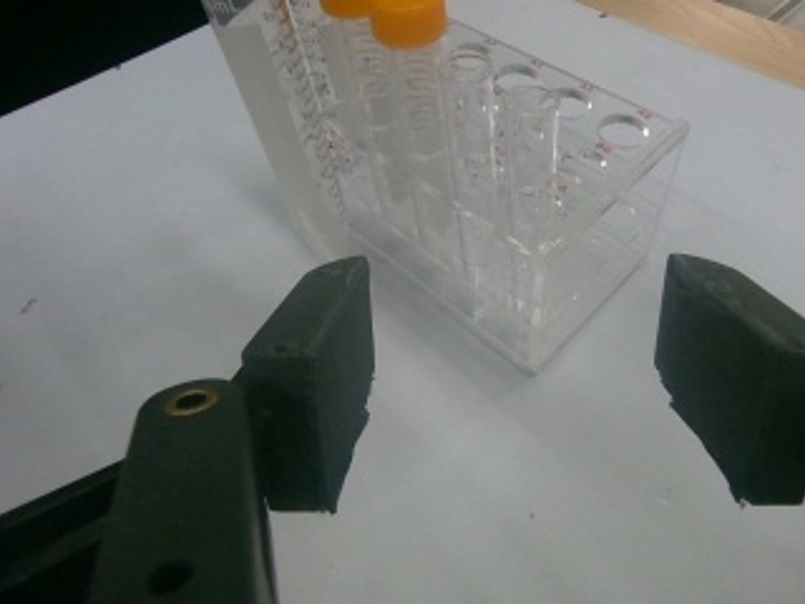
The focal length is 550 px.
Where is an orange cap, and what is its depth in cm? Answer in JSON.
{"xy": [408, 28], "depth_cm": 14.4}
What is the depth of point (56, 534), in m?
0.063
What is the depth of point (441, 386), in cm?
21.2
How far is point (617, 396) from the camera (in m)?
0.208
